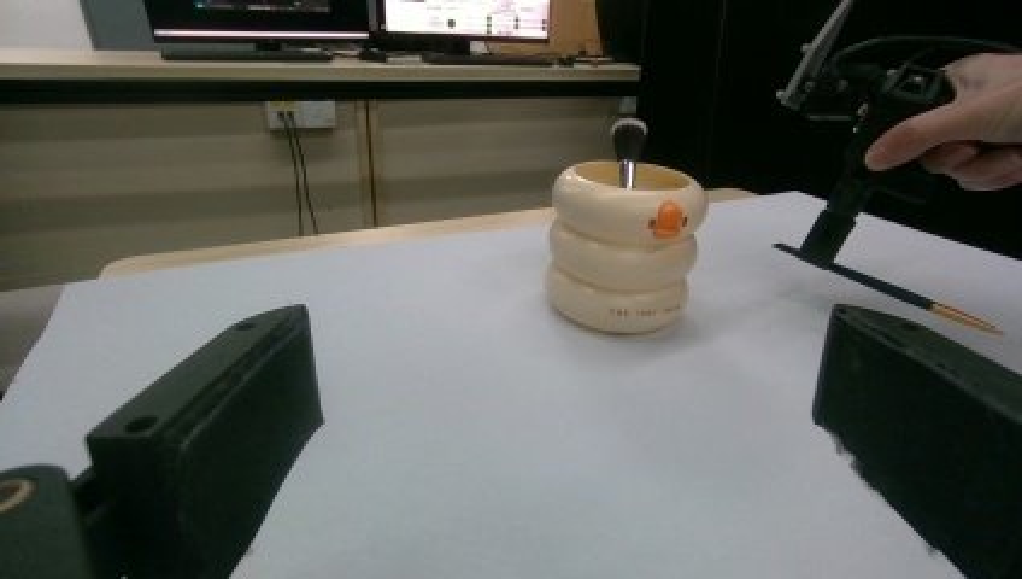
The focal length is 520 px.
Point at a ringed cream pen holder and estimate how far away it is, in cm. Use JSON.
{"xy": [623, 244], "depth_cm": 32.2}
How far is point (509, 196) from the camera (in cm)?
180.7
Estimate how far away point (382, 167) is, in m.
1.551
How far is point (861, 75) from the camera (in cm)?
33.2
